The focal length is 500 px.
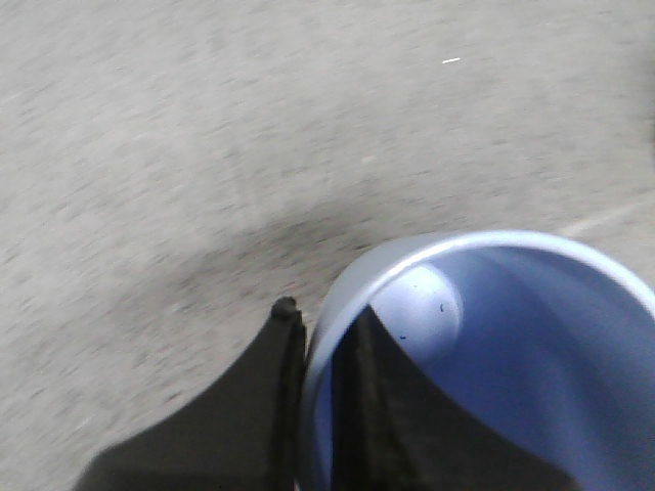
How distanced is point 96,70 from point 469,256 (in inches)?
8.88

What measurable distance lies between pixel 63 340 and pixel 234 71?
16.4cm

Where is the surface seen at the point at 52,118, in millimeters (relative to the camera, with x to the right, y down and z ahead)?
(-146, -56, 269)

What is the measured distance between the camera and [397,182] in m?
0.270

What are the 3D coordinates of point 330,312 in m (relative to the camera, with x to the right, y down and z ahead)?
(0.000, 0.020, 0.112)

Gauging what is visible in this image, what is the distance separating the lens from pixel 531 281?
142mm

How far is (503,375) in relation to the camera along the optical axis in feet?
0.519

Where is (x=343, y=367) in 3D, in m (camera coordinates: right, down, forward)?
(0.003, 0.031, 0.107)

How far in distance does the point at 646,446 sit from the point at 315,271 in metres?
0.167

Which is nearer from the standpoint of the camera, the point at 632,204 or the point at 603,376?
the point at 603,376

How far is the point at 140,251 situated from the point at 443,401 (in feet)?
0.696

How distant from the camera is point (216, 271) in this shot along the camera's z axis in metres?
0.256

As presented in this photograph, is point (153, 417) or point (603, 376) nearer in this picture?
point (603, 376)

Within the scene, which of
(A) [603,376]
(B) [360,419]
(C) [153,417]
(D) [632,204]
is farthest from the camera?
(D) [632,204]

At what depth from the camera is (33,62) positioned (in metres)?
0.275

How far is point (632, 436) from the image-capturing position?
0.378 feet

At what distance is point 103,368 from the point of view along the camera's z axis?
24.4 cm

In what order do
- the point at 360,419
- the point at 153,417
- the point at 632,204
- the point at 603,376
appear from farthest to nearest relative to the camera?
the point at 632,204
the point at 153,417
the point at 603,376
the point at 360,419

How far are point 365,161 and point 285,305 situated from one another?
169mm

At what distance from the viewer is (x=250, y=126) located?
0.273 metres

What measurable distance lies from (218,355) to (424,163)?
0.146 metres

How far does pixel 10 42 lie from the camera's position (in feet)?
0.908

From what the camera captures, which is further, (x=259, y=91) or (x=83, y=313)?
(x=259, y=91)
